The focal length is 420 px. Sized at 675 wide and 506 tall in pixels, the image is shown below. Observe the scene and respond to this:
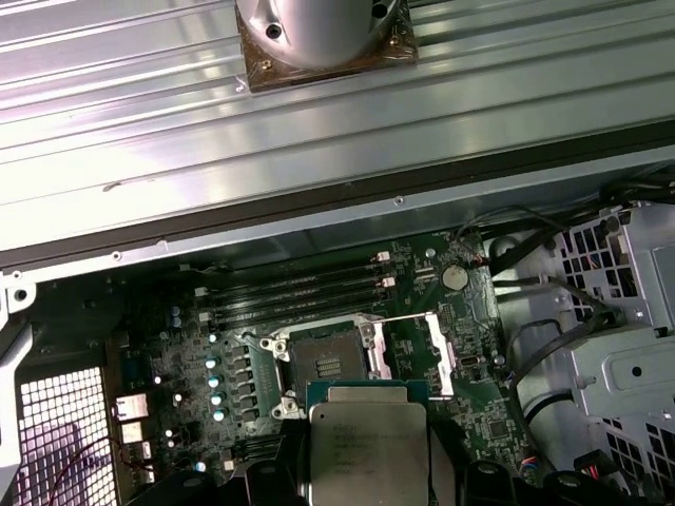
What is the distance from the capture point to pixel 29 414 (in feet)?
0.764

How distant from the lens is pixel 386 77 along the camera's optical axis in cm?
38.5

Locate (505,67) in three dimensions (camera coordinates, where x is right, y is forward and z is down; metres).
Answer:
(0.155, 0.381, -0.176)

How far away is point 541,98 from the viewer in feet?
1.225

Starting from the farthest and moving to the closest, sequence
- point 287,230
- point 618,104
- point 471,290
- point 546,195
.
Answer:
1. point 618,104
2. point 471,290
3. point 546,195
4. point 287,230

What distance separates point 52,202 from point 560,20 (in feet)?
1.640

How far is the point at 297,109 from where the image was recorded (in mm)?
384

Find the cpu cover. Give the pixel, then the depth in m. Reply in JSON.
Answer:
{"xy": [422, 353], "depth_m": 0.334}

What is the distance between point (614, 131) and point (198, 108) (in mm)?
334

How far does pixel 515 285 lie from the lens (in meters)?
0.353

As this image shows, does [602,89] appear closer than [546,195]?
No

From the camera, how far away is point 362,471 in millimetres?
145

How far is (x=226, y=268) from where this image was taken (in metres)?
0.342

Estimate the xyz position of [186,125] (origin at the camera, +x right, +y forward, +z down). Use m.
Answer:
(-0.141, 0.385, -0.123)

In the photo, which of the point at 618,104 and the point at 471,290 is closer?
the point at 471,290

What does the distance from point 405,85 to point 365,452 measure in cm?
33.3

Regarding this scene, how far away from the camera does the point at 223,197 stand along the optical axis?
372 mm

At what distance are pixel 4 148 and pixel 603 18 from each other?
1.870ft
